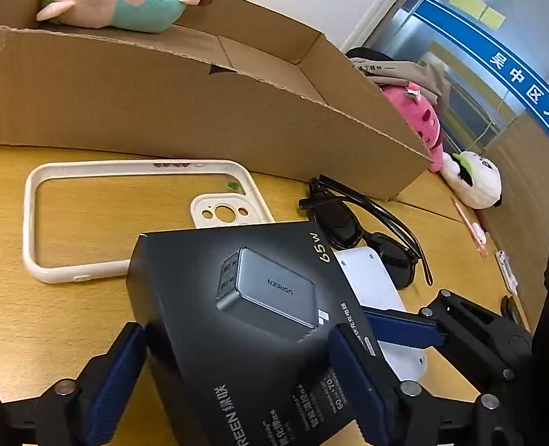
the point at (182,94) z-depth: 0.148 m
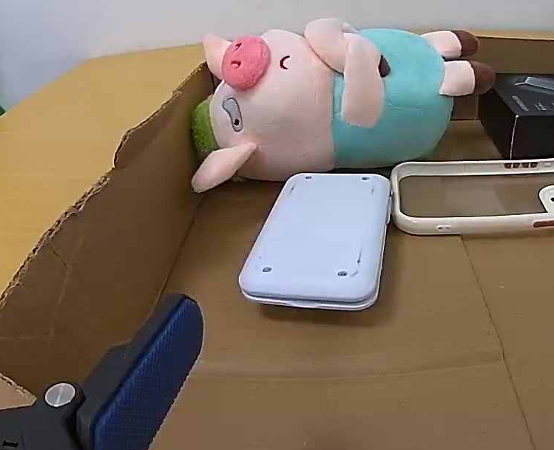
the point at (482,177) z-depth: 0.295 m
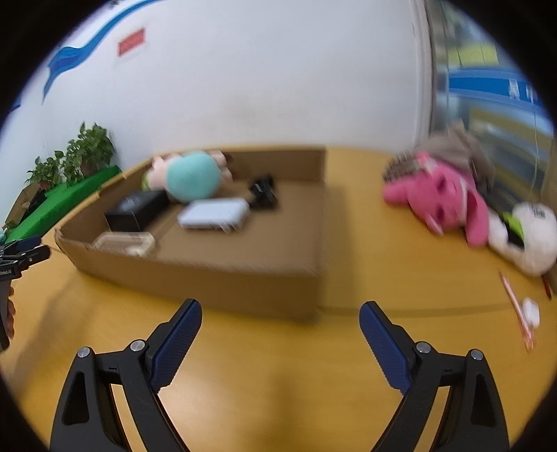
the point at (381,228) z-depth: 0.319 m
